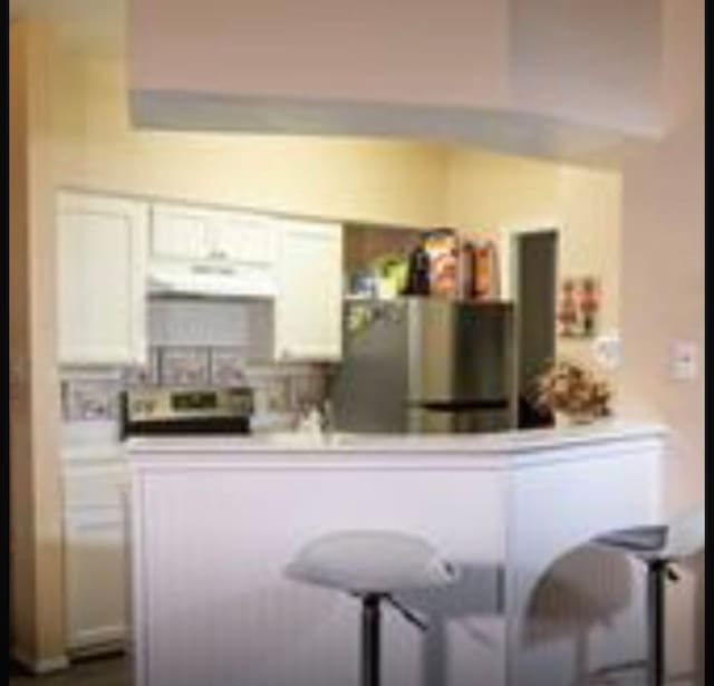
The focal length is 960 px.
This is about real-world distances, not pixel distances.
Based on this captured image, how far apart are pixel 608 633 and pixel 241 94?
85.8 inches

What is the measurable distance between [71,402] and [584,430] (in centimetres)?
235

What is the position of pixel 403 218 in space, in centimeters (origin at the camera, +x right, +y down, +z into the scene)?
(27, -74, 565)

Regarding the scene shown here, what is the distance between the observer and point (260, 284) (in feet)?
16.3

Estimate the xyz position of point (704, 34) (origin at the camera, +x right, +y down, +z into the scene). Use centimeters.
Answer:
(120, -106, 330)

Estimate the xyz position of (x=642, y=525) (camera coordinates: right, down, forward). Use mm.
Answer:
(995, 639, 3340)

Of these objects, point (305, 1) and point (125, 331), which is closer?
point (305, 1)

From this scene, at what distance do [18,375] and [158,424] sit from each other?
76 cm

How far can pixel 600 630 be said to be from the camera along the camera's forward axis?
3.30 meters

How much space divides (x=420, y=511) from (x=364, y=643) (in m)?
0.60

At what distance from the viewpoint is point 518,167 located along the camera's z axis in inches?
219

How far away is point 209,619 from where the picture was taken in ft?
9.13

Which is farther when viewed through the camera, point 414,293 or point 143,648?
point 414,293

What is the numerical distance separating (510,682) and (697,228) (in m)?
1.67

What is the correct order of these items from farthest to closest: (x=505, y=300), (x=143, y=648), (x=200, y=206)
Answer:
(x=505, y=300) → (x=200, y=206) → (x=143, y=648)

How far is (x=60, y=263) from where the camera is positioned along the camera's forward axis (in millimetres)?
4180

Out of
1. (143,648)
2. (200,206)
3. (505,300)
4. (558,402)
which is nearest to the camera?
(143,648)

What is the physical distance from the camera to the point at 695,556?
318cm

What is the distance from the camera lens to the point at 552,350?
19.6 feet

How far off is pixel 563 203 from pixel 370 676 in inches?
107

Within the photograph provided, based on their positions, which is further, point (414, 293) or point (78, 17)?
point (414, 293)

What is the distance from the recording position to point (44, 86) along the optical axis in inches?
162

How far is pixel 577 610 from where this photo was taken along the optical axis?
3.22 meters
